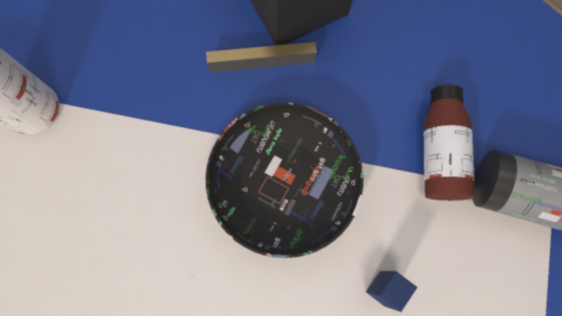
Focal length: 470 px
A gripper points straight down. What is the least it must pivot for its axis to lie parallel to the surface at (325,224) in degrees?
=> 53
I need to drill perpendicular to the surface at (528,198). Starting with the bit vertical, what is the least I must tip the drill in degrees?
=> 33
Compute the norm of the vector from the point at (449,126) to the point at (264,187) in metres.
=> 0.178
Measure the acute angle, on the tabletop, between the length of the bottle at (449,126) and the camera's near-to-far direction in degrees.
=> 1
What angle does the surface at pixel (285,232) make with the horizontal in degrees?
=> 29
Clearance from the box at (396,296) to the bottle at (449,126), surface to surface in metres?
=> 0.078
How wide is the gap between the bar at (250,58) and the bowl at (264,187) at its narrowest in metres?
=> 0.054
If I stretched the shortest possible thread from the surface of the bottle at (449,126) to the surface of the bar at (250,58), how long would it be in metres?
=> 0.116
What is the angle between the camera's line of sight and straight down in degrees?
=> 13
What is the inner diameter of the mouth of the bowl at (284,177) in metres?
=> 0.136
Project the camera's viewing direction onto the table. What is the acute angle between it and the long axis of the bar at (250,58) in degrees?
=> 82
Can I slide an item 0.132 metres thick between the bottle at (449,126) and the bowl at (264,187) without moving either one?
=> no
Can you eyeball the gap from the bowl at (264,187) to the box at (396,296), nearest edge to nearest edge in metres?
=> 0.050
